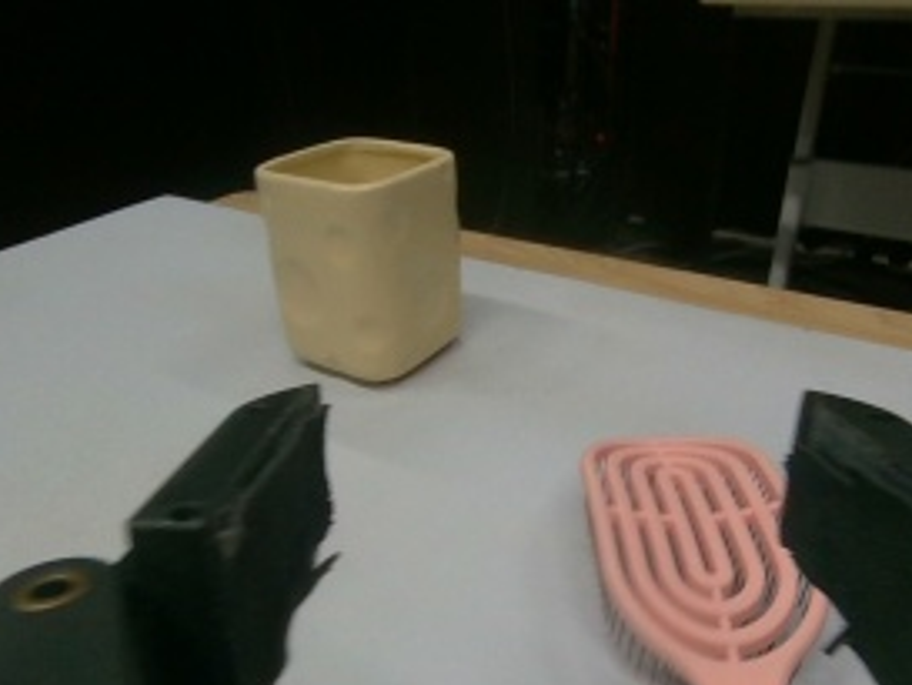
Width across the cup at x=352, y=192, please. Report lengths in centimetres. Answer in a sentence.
The cup at x=352, y=192 has a width of 9.6 centimetres.

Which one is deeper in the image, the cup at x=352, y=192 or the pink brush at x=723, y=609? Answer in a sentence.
In terms of distance to the camera, between the pink brush at x=723, y=609 and the cup at x=352, y=192 the larger belongs to the cup.

